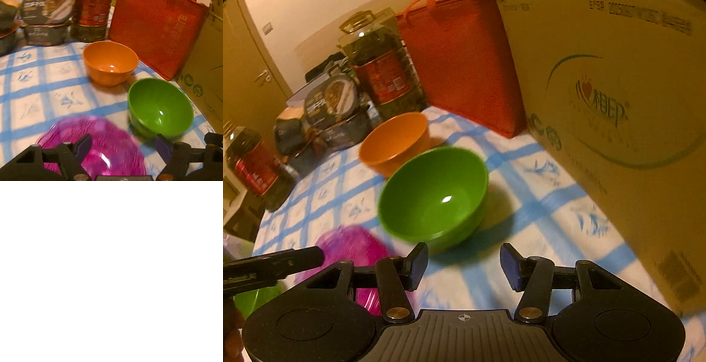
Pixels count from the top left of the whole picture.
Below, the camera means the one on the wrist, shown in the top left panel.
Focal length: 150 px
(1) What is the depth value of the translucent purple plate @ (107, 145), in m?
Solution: 0.254
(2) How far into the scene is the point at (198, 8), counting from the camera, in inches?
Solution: 11.5
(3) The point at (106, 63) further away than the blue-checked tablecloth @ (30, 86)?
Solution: yep
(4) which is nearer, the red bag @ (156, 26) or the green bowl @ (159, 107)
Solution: green bowl
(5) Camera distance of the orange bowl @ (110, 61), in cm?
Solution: 43.3
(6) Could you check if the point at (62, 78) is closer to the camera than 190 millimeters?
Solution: nope
